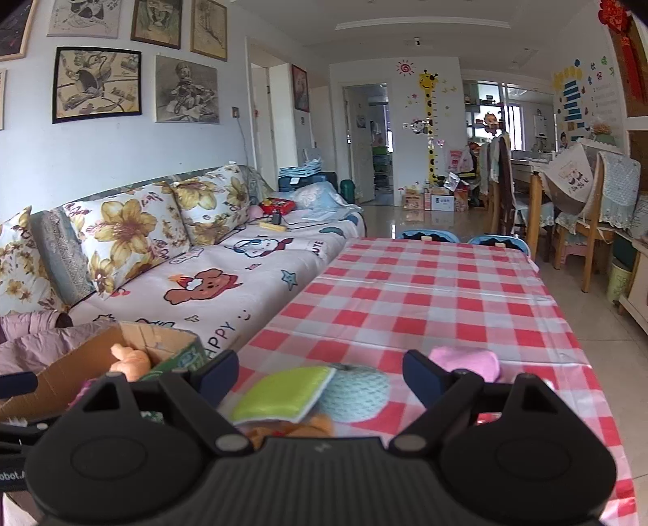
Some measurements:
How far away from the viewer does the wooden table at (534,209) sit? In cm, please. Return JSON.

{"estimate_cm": 168}

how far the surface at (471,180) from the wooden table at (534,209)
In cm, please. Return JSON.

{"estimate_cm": 229}

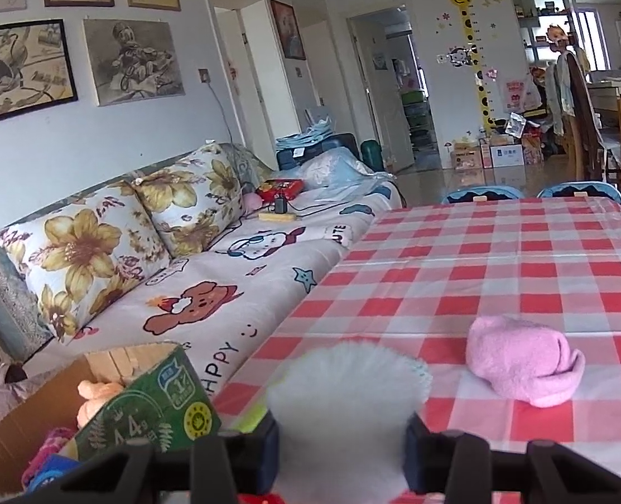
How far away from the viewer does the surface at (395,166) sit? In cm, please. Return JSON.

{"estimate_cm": 487}

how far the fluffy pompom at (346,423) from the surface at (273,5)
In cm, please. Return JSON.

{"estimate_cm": 363}

